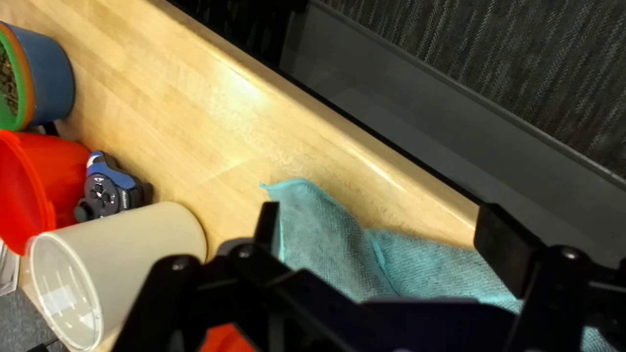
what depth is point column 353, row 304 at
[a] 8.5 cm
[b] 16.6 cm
a
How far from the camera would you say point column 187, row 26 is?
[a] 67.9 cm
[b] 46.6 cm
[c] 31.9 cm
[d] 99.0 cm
c
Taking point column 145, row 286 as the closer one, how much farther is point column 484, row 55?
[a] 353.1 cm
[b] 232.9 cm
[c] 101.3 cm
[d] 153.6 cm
c
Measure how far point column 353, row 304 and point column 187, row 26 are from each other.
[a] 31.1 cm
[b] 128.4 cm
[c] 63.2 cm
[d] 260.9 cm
a
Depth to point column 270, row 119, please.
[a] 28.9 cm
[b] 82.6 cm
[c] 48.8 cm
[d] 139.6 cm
a
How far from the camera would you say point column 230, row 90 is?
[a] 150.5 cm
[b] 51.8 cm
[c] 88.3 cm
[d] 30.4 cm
d
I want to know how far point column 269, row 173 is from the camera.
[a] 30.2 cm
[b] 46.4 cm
a
